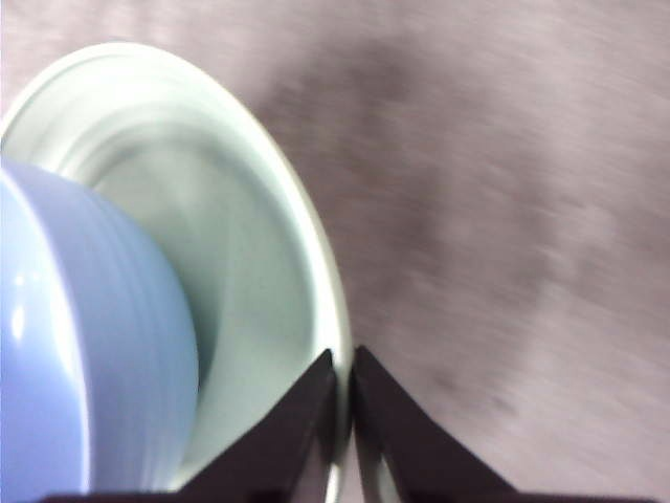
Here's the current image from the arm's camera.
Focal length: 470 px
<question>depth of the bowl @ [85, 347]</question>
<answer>Around 10.5 centimeters.</answer>
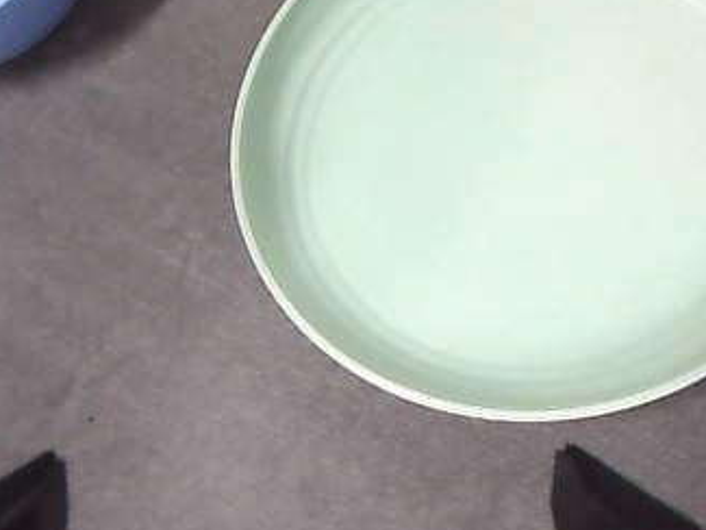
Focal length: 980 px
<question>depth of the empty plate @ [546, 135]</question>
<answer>Around 34.9 centimeters.</answer>
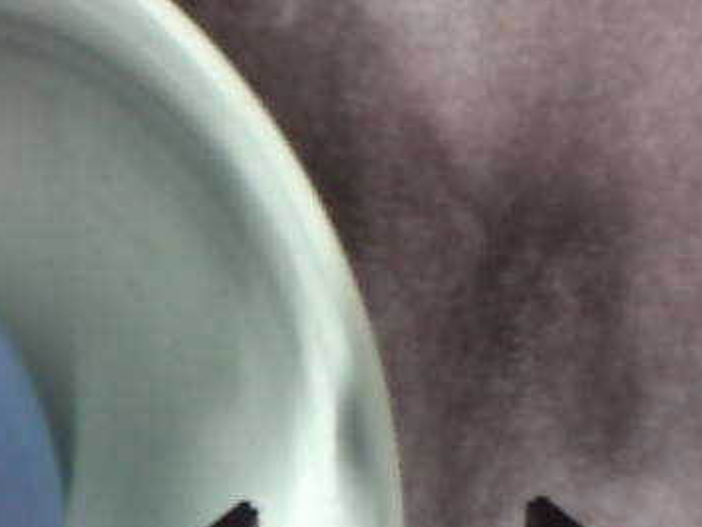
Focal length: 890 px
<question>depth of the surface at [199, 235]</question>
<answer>Around 16.0 centimeters.</answer>
